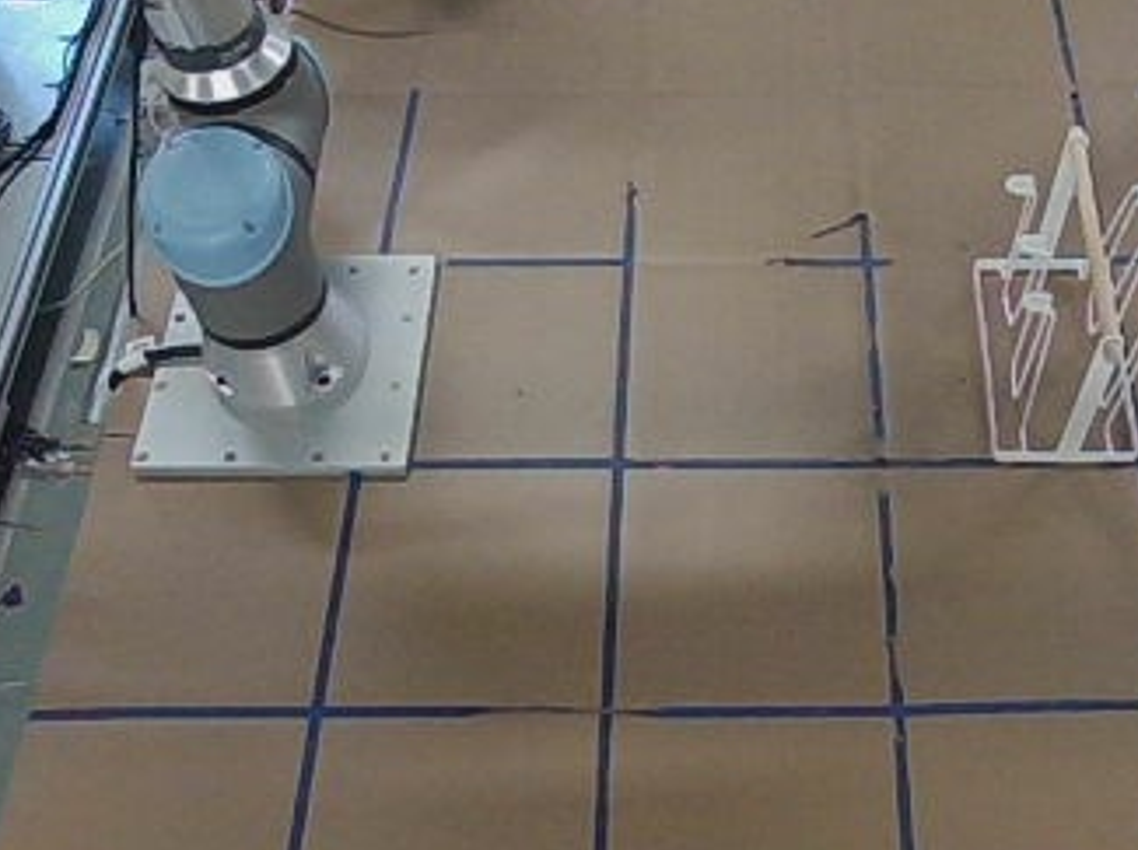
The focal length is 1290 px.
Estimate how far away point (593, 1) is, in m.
1.50
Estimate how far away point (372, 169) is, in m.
1.36
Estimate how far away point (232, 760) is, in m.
1.04
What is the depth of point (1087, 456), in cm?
117.5
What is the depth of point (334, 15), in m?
1.45
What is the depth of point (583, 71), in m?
1.44
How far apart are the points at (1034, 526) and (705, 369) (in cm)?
34.1
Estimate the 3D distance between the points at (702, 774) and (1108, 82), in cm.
90.0
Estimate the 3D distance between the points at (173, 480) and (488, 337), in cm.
31.7
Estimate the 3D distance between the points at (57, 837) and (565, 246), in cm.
70.2
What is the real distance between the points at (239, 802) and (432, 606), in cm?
21.9
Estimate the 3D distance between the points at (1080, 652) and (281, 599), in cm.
68.4
